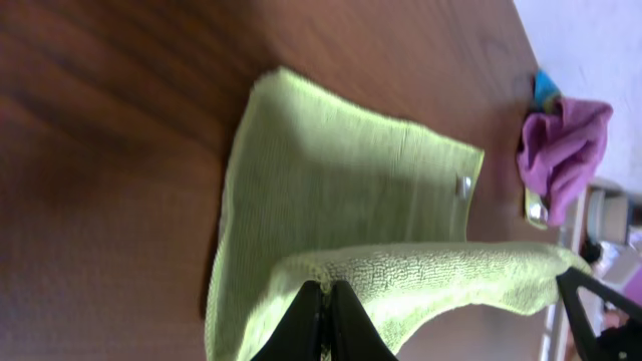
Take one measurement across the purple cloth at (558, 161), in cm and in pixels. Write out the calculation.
Actual span ≈ 20.1 cm
Endpoints: (547, 219), (571, 99)
Span in the image = √((571 − 547)² + (219 − 99)²) = 122 px
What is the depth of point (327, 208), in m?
0.21
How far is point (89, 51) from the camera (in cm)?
11.7
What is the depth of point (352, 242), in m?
0.23
